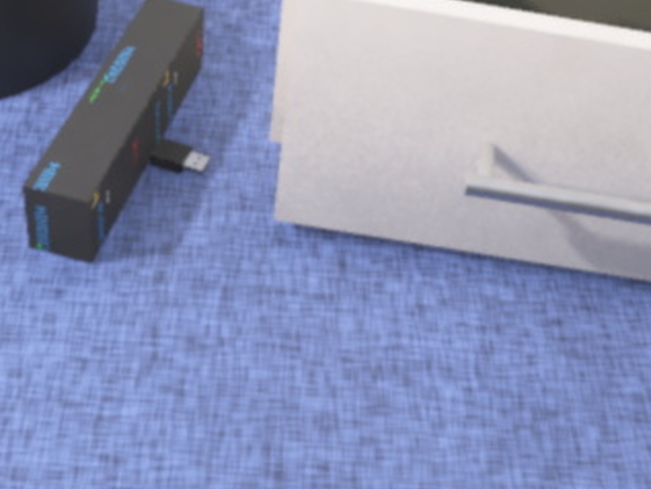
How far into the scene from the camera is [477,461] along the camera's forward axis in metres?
0.59

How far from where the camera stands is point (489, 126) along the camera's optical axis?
0.60 metres

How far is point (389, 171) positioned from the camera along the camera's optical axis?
0.64 meters

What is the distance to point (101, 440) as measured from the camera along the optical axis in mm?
581

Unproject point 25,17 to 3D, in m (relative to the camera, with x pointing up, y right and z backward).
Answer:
(0.130, -0.171, -0.702)

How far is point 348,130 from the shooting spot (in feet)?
2.03

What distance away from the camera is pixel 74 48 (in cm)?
75.9

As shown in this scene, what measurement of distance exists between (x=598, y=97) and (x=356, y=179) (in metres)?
0.14

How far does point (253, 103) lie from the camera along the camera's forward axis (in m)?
0.76

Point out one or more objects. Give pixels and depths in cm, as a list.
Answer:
- plug (177, 157): 70.3 cm
- box (113, 130): 65.6 cm

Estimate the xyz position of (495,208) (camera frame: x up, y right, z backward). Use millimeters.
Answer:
(19, 91, -645)

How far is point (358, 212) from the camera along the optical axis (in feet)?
2.17
